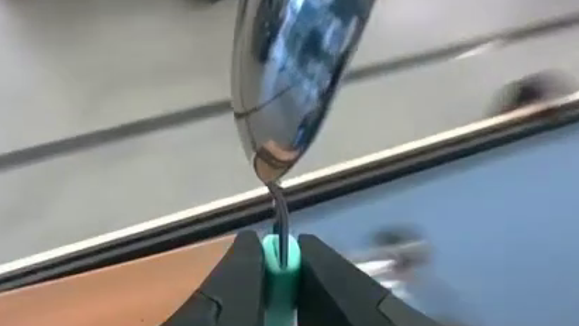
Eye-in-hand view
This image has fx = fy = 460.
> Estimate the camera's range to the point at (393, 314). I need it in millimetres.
about 69 millimetres
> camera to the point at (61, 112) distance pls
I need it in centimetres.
about 182.6 centimetres
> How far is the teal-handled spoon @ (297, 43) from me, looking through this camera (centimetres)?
about 8.6 centimetres
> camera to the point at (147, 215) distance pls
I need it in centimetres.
about 148.2 centimetres
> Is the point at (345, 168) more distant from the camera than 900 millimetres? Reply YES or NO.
NO
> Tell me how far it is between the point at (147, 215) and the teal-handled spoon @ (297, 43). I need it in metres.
about 1.490 metres
